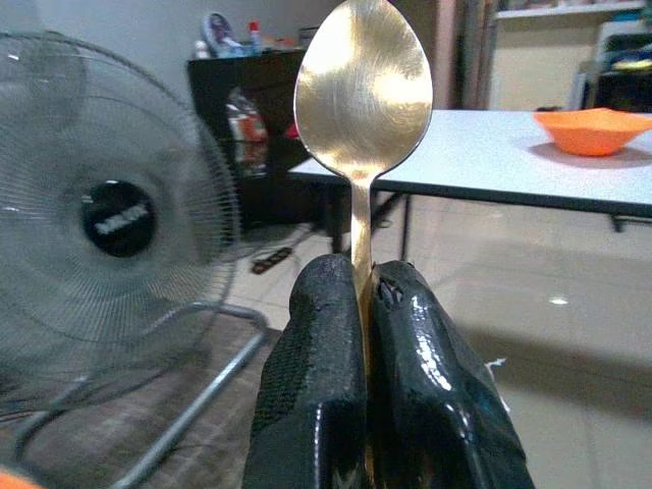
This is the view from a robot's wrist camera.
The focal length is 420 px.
Which is further into the scene, the surface at (x=107, y=369) or the gold spoon seen at (x=364, y=92)?
surface at (x=107, y=369)
Checking: how far is the surface at (x=210, y=377) from my camera right now? Measure in inches. Round it.
26
How far do you reckon the gold spoon seen at (x=364, y=92) is from the surface at (x=47, y=203)? Measure in inches. Round it.
17
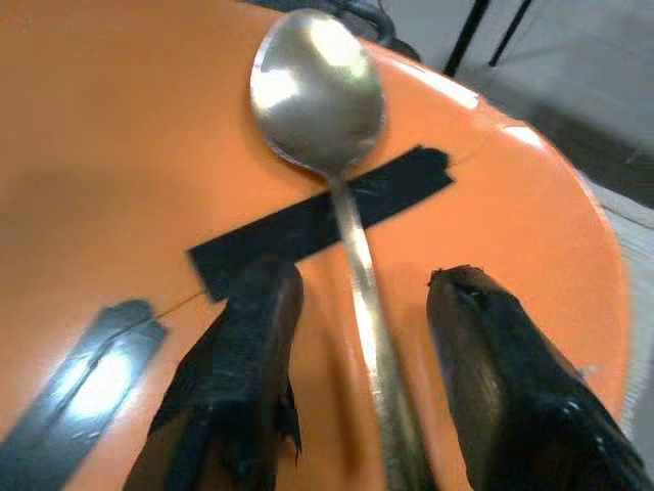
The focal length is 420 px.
Checking: how far is the spoon seen at (x=332, y=144) from my camera right now? Measure in inches. Round it.
5
How far do you reckon the surface at (x=433, y=228) is from the surface at (x=294, y=201)? Measure in inches. Round it.
2
